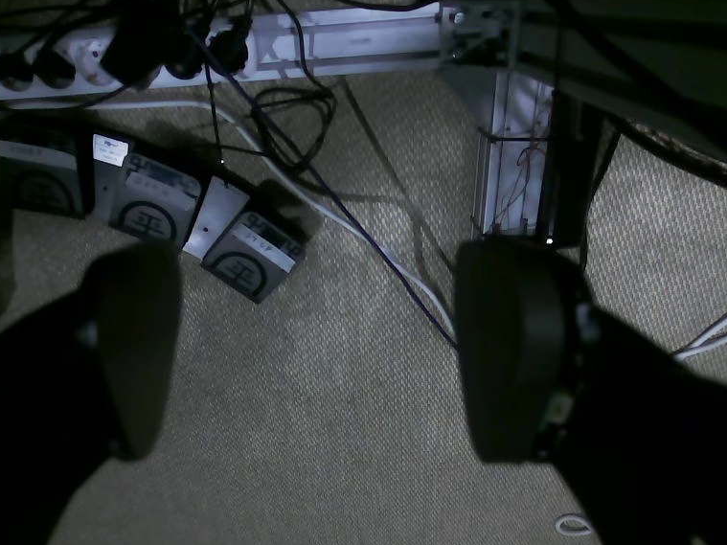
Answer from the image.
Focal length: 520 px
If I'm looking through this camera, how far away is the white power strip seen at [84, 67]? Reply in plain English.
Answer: The depth is 18.0 inches.
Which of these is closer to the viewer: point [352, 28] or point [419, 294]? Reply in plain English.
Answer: Point [352, 28] is nearer.
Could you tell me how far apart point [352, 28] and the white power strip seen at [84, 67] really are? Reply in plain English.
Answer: About 9.7 inches apart.
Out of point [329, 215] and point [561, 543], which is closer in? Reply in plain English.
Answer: Point [329, 215], it seems.
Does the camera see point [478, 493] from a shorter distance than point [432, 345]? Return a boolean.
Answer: false
